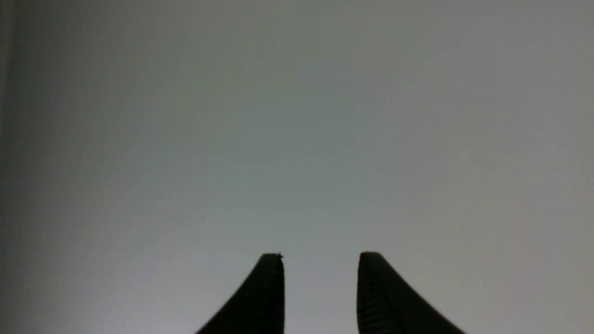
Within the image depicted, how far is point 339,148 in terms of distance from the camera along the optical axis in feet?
1.616

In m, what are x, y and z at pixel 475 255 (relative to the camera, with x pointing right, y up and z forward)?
(0.190, -0.091, 0.475)

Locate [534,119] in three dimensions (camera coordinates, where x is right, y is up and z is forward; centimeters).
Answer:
(25.6, 6.2, 47.5)

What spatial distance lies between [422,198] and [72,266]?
0.432 metres

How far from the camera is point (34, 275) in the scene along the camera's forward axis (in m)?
0.527

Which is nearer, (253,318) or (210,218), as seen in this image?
(253,318)

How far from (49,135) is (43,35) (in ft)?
0.409

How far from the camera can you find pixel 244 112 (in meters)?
0.503

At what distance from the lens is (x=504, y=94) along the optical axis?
0.479m

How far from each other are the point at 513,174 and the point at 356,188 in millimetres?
176

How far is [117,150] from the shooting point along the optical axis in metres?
0.516

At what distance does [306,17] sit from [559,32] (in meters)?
0.287

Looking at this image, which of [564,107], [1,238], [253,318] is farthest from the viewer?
[1,238]

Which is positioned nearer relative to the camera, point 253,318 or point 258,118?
point 253,318

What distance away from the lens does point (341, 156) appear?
49.2cm

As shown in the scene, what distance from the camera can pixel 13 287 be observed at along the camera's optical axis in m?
0.530

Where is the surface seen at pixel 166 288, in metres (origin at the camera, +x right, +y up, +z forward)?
(-0.168, -0.138, 0.509)

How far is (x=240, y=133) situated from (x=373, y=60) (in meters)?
0.179

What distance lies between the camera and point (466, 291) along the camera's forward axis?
1.556 feet

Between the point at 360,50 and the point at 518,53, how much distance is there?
0.177 m

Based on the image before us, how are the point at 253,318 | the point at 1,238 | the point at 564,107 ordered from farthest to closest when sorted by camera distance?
the point at 1,238, the point at 564,107, the point at 253,318

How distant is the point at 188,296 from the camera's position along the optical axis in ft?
1.661
